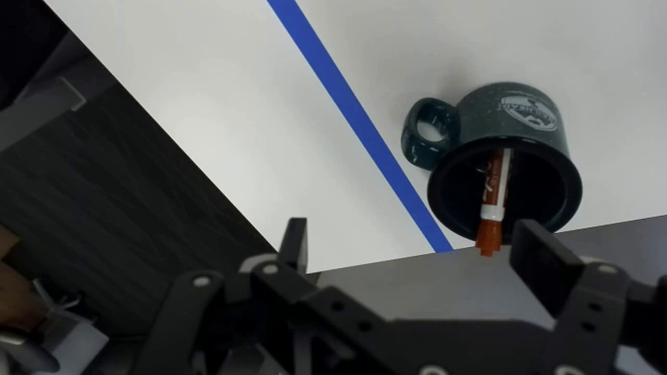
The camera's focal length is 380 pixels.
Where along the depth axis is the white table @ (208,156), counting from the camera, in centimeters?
That's 49.4 cm.

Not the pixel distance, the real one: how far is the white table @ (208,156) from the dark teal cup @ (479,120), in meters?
Around 0.343 m, point to point.

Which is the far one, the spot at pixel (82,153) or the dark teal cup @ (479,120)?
It would be the spot at pixel (82,153).

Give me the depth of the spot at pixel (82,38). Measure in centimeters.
It's roughly 43.3 cm from the lens.

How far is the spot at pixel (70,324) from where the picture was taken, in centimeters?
The depth is 281.6 cm.

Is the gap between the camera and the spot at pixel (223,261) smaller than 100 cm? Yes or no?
No.

